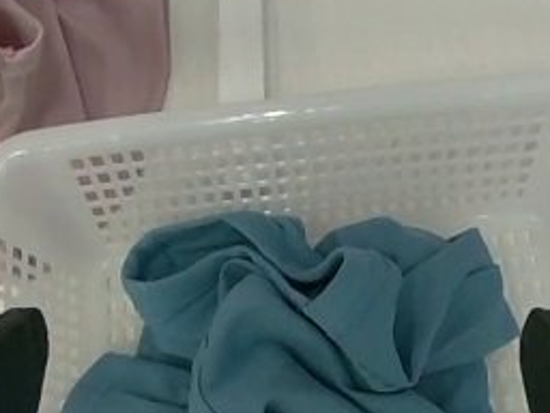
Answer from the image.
depth reading for point (56, 383) (cm):
44.7
sensor-to-point (291, 218) distance (cm):
47.7
point (205, 403)–point (387, 229) distance (cm):
13.3
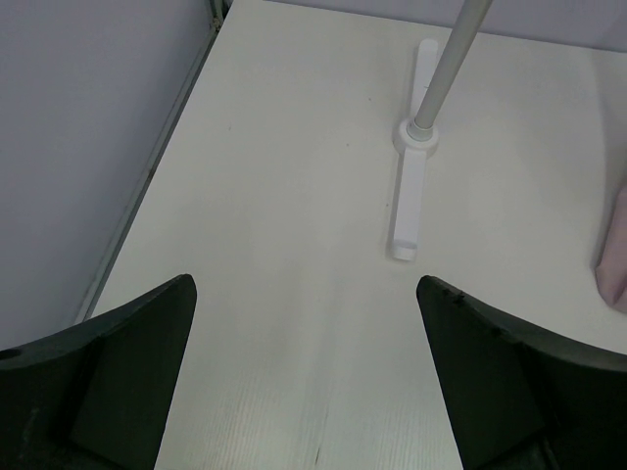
depth reading for point (440, 269) (cm):
45.9
sensor-to-point (422, 369) distance (cm):
41.3
point (47, 356)–point (345, 108) distance (cm):
54.2
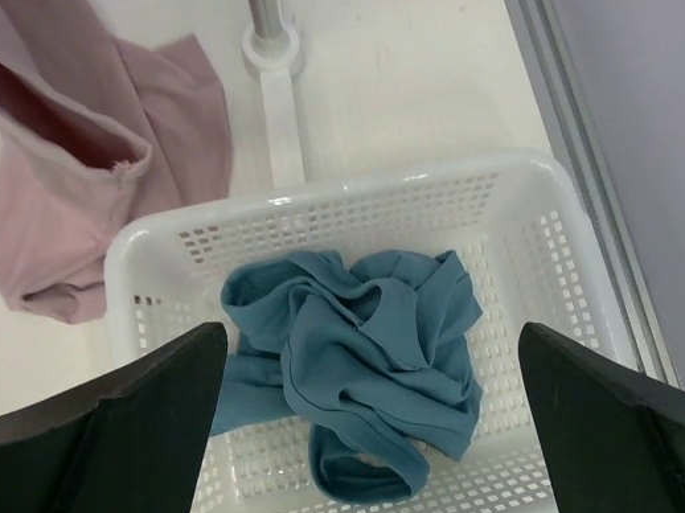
depth reading for point (353, 468) (cm):
41.5
sensor-to-point (632, 446) distance (cm):
8.2
point (217, 107)–point (98, 217) distance (cm):
14.6
